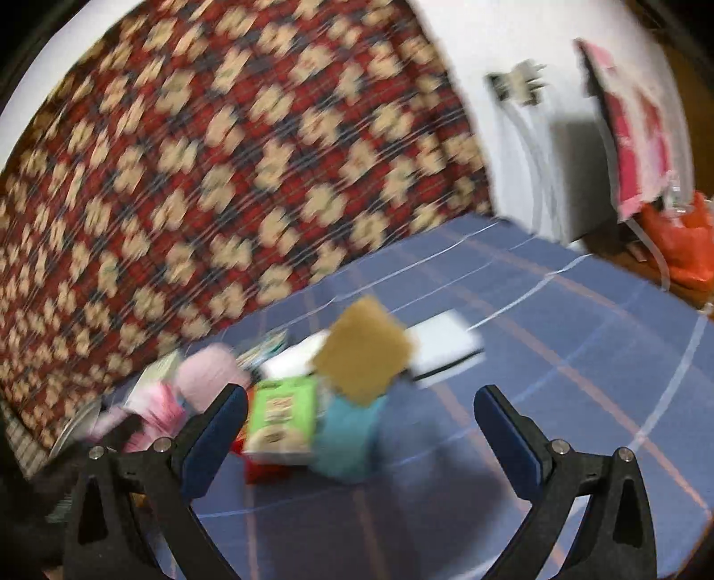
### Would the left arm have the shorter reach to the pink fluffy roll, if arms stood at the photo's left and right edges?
Yes

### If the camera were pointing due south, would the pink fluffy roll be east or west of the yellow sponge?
East

